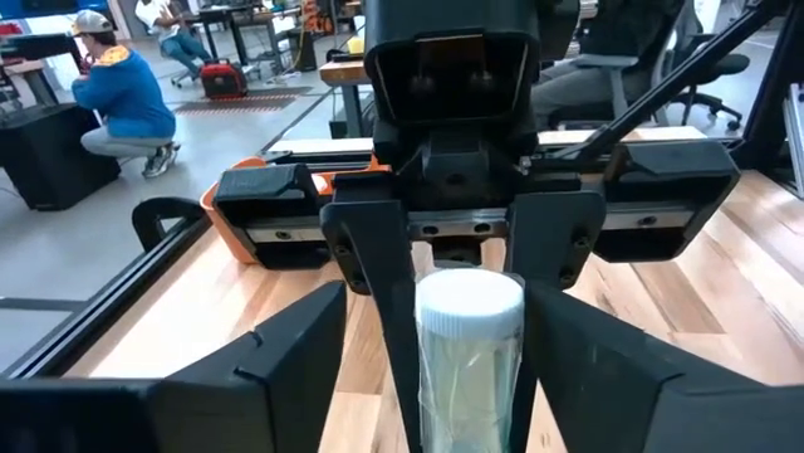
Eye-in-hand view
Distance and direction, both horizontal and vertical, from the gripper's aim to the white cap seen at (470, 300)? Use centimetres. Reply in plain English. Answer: You'd go 0.5 cm right and 0.8 cm up.
